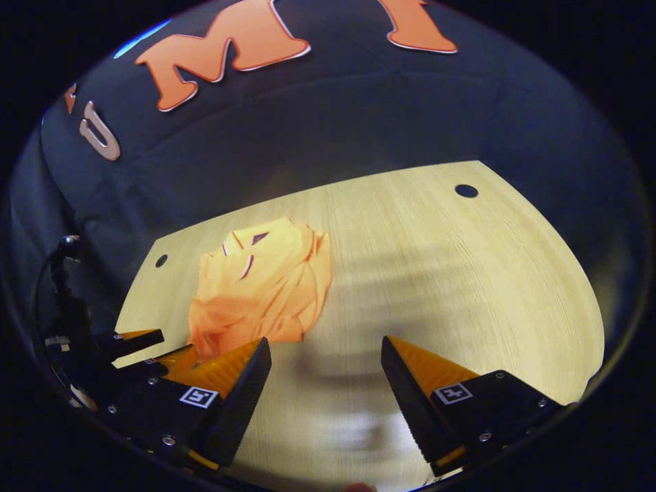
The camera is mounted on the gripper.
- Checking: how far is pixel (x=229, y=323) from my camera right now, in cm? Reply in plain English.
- The distance between the lens and pixel (x=229, y=323) is 29.4 cm.
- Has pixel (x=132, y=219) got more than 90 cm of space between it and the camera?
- No.
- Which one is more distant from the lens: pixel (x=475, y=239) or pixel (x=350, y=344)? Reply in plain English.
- Checking pixel (x=475, y=239) against pixel (x=350, y=344), the farther from the camera turns out to be pixel (x=475, y=239).
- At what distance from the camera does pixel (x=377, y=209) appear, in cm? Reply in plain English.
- The camera sees pixel (x=377, y=209) at a depth of 41.8 cm.
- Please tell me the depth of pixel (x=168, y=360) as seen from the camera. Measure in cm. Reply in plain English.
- From the lens, pixel (x=168, y=360) is about 18.4 cm away.
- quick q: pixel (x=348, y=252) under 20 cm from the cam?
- No.
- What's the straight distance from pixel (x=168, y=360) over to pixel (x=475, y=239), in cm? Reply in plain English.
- In the real scene, pixel (x=168, y=360) and pixel (x=475, y=239) are separated by 48.2 cm, point to point.
